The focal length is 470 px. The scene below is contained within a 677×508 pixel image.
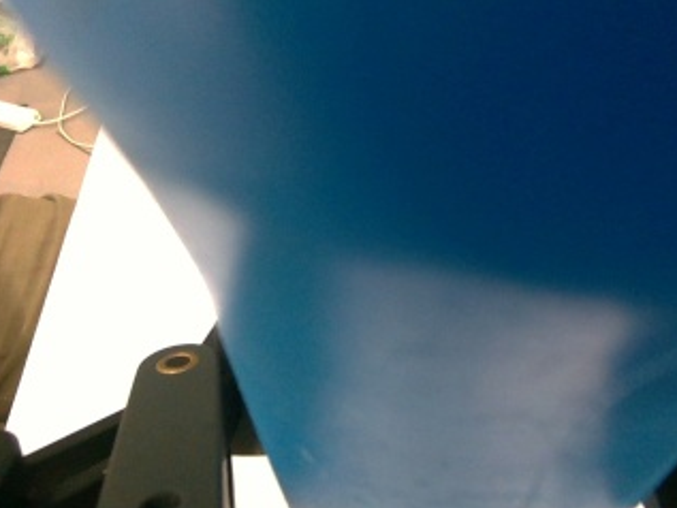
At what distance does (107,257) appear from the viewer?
8.78 inches

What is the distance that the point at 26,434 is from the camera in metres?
0.169

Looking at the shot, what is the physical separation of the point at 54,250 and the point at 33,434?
24.9 centimetres

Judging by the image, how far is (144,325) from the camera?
196 mm

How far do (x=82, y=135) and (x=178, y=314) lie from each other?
1.483 m

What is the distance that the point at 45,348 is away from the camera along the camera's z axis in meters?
0.192

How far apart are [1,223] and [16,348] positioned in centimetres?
9.8

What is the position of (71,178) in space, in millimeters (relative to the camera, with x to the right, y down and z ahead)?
(-725, -207, 1314)

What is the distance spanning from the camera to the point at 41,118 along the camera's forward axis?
152.2 cm

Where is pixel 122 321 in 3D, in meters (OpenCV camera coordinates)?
(-0.089, 0.028, 0.198)

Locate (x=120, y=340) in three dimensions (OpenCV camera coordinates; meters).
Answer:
(-0.087, 0.035, 0.192)

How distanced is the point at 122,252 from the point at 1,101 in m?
1.789

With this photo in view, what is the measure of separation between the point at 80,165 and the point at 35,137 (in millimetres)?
240

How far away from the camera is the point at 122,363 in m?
0.185

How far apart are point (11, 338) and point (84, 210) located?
0.571 ft

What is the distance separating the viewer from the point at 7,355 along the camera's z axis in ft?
1.159

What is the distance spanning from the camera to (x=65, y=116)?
152.2 cm

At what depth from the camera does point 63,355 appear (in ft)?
0.622
